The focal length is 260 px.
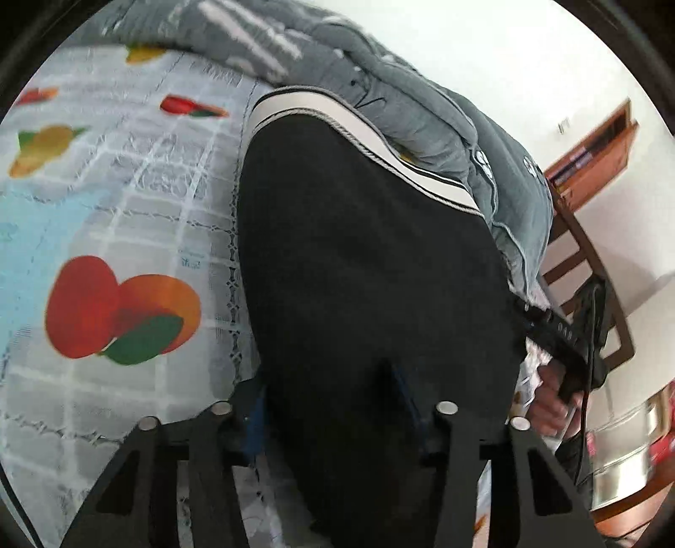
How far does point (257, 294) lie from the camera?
0.105m

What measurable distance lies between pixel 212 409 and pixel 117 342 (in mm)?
53

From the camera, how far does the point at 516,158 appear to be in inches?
20.16

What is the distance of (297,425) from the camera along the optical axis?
86 millimetres

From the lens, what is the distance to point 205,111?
19.7 cm

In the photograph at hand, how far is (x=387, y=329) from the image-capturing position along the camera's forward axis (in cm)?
11.7

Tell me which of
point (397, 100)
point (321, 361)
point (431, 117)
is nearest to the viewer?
point (321, 361)

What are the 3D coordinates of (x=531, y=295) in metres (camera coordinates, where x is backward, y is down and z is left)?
(-0.588, 0.008, -0.569)

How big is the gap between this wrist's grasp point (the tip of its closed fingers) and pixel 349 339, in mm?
33

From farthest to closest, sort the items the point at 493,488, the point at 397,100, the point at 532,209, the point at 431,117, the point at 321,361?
the point at 532,209
the point at 431,117
the point at 397,100
the point at 321,361
the point at 493,488

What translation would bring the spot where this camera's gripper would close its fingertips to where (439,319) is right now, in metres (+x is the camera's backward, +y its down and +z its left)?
(-0.015, -0.019, -0.063)

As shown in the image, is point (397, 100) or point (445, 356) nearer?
point (445, 356)

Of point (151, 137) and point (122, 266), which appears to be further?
point (151, 137)

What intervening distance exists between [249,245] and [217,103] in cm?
23.8

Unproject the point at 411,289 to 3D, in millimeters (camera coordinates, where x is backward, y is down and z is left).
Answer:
(-141, -2, -43)

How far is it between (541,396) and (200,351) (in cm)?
33.3

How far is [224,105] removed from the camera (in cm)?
22.0

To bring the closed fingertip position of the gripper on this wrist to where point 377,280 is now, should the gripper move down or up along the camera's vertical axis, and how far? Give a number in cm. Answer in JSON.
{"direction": "up", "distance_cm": 4.1}

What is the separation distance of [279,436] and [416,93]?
471mm

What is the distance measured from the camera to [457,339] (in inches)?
5.83

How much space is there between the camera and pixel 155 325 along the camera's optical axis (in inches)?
3.71

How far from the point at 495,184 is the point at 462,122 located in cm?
22.6

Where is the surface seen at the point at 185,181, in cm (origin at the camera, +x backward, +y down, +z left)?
(-14.3, -7.6, 10.0)

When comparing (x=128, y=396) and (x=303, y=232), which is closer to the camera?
(x=128, y=396)

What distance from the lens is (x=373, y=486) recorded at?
0.077 m

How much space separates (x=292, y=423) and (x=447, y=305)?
12.0cm

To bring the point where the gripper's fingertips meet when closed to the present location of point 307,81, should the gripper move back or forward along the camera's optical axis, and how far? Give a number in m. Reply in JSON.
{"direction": "forward", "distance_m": 0.139}
